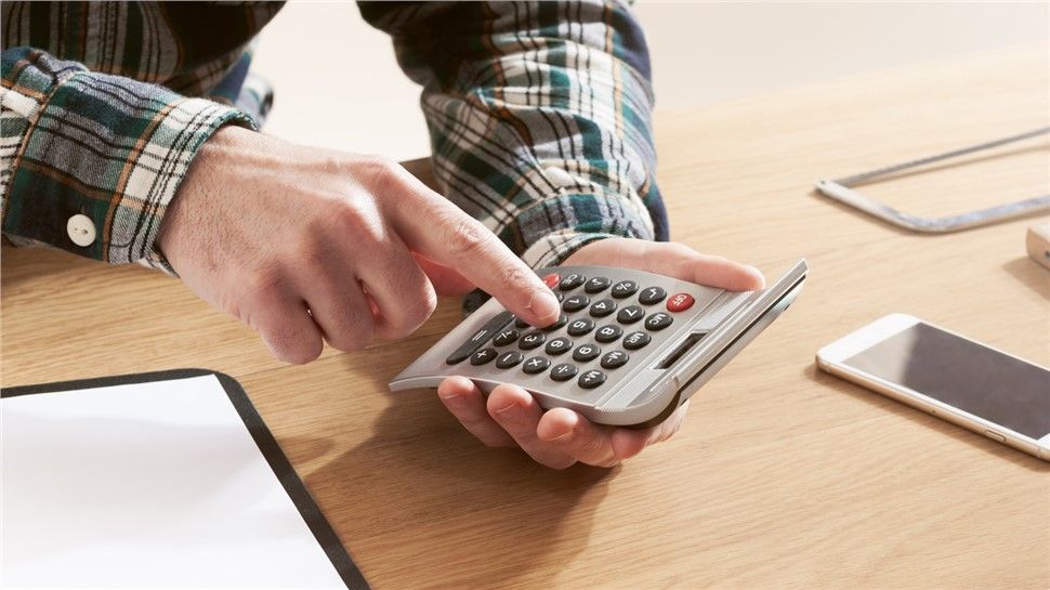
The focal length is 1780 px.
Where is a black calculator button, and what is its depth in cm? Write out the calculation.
Position in the image: (480, 337)
Endpoints: (448, 364), (511, 313)
Size in the image = √((511 - 448)² + (364 - 313)²) = 81 px
Real size ≈ 3.5 cm
Depth = focal length × real size / size in the image = 1780 × 3.5 / 81 = 76.9 cm
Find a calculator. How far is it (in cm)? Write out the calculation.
Position in the image: (607, 341)
Endpoints: (390, 383), (796, 296)
Size in the image = √((796 - 390)² + (383 - 296)²) = 415 px
Real size ≈ 17.1 cm
Depth = focal length × real size / size in the image = 1780 × 17.1 / 415 = 73.3 cm
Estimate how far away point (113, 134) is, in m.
0.794
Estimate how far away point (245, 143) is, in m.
0.792
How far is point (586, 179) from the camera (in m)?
0.885
